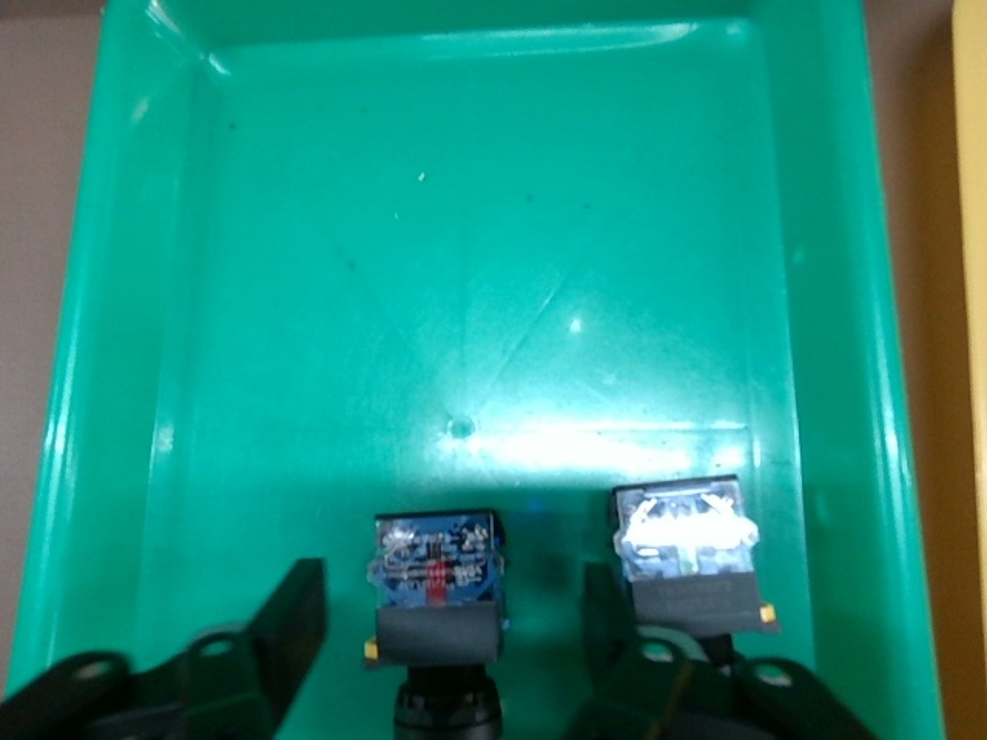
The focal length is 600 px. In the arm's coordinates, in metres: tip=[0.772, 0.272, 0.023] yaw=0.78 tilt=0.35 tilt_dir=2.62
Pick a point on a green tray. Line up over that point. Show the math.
Green tray: at (522, 258)
Spot straight below the gripper: (458, 589)
Gap right in the picture ≈ 0.018 m
Gap up in the picture ≈ 0.105 m
Picture right, in the arm's axes = (cos(yaw), sin(yaw)) = (cos(0.78), sin(0.78)) = (0.711, 0.703)
Picture up, in the arm's axes = (-sin(yaw), cos(yaw)) = (-0.703, 0.711)
Move = gap right × picture right + gap up × picture up = 0.018 × (0.711, 0.703) + 0.105 × (-0.703, 0.711) = (-0.061, 0.087) m
New position = tip + move = (0.772, 0.272) + (-0.061, 0.087) = (0.711, 0.359) m
Distance to move = √((-0.061)² + 0.087²) = 0.106 m
Lined up already (within 0.02 m)? 0.106 ≥ 0.02, so no
